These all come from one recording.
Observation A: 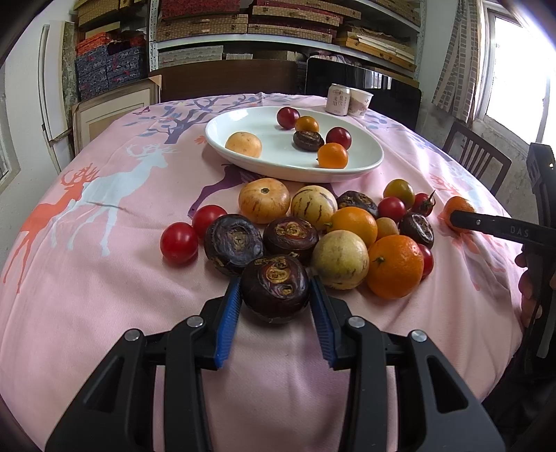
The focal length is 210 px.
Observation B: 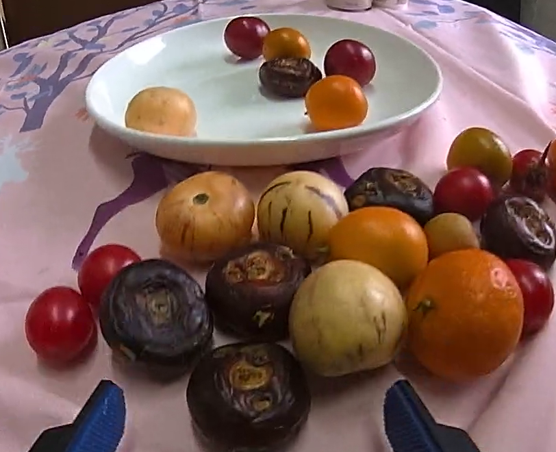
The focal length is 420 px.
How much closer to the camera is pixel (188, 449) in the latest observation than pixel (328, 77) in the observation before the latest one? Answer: 35.4 inches
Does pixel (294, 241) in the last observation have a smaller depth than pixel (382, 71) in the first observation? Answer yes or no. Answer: Yes
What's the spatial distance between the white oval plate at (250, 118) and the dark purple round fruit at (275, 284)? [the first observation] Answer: 12.8 inches
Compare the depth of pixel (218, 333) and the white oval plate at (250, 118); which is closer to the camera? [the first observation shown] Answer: Pixel (218, 333)
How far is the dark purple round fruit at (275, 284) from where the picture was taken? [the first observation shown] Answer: 4.2 inches
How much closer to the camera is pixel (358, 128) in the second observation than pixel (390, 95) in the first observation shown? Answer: 36.2 inches
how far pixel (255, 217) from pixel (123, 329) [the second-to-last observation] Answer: 5.1 inches
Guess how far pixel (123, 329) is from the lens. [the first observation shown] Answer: 3.9 inches
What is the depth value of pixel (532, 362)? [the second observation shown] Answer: 5.2 inches
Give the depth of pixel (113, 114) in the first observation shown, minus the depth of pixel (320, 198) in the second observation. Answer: 26.7 inches
